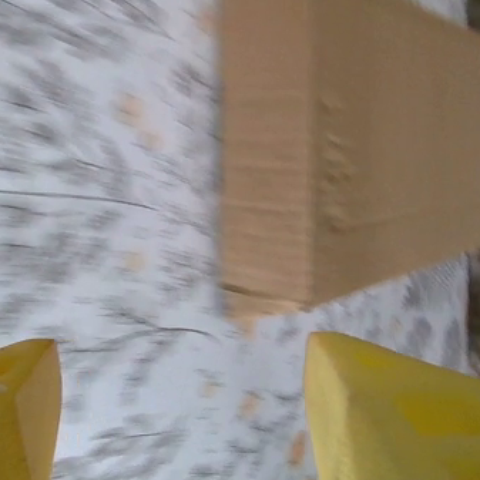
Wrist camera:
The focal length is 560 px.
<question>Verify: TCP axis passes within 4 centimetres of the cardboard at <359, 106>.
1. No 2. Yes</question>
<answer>1</answer>
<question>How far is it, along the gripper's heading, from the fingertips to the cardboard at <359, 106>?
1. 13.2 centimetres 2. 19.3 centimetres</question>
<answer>2</answer>
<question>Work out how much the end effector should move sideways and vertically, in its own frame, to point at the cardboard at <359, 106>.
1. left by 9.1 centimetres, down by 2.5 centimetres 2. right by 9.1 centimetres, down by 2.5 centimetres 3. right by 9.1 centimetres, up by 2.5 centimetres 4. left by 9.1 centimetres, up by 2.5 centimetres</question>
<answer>2</answer>
